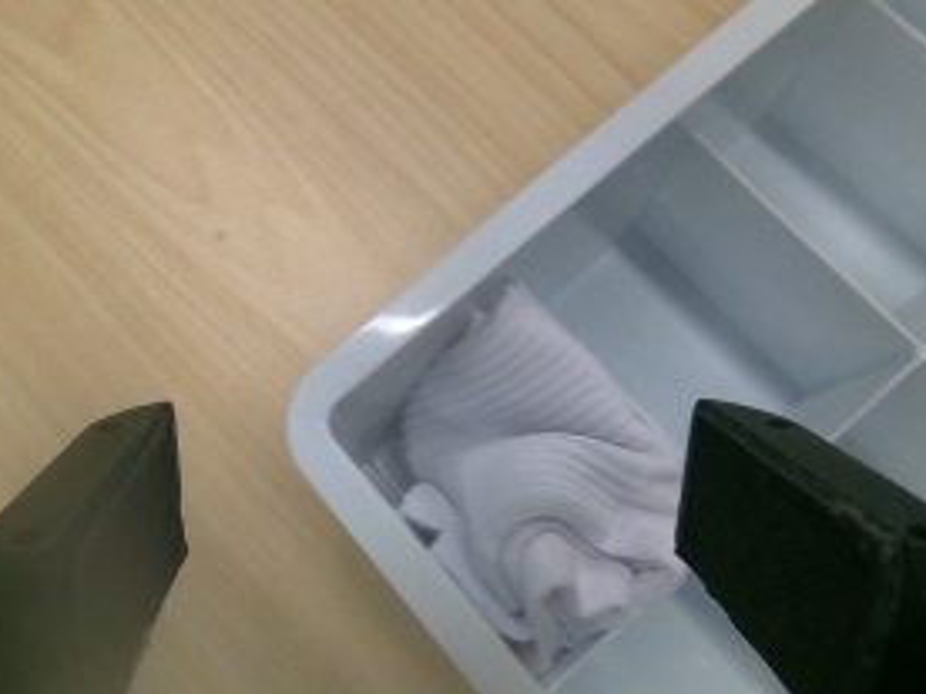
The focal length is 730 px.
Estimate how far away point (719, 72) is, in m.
0.154
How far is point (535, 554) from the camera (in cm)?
15.0
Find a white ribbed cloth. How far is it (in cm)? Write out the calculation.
Pixel: (545, 467)
Edges: (434, 370), (643, 602)
Apparent size = sqrt((643 - 434)**2 + (602 - 370)**2) = 312 px
Actual size ~ 7.0 cm
Distance from the camera = focal length * actual size / apparent size = 730 * 7.0 / 312 = 16.4 cm
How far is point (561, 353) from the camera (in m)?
0.163
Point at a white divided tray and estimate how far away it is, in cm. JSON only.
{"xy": [793, 243], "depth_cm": 17.5}
